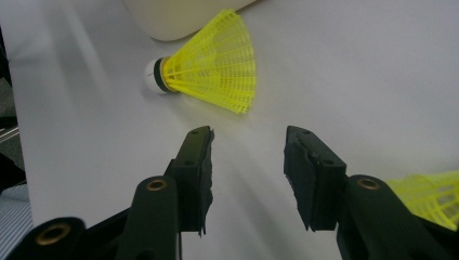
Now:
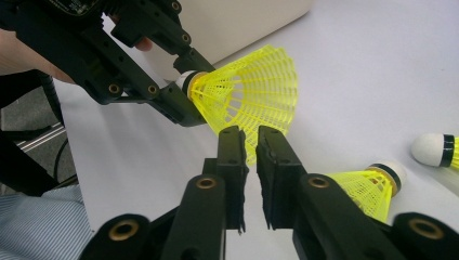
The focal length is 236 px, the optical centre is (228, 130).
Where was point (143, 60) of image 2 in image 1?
[125, 15]
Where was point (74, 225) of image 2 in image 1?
hidden
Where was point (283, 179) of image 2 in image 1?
on the gripper
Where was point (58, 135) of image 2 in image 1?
hidden
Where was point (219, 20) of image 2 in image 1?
out of view
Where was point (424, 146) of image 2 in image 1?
out of view
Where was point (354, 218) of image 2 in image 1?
on the gripper
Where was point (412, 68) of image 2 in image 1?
out of view
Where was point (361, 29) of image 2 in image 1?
out of view
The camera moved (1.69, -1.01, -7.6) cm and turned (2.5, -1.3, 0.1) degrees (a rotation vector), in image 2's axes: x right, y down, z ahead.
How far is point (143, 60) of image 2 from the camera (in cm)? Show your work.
Same point in image 1: (125, 15)
Lens distortion: small
Without the rotation = (125, 15) rotated by (-2.5, 1.3, -0.1) degrees = (133, 29)
Parallax in y = 29 - 60 = -31 px
Pixels from centre = 29 - 130 = -101 px
Depth = (focal length * move down - pixels from centre * move ahead) / parallax = (236 * (-1.01) - (-101) * (-7.6)) / (-31) = (-238.36 - 767.6) / (-31) = -1005.96 / (-31) = 32.5 cm
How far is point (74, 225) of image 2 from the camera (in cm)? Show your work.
Same point in image 1: hidden, so can't triangulate
Estimated depth: about 32.0 cm
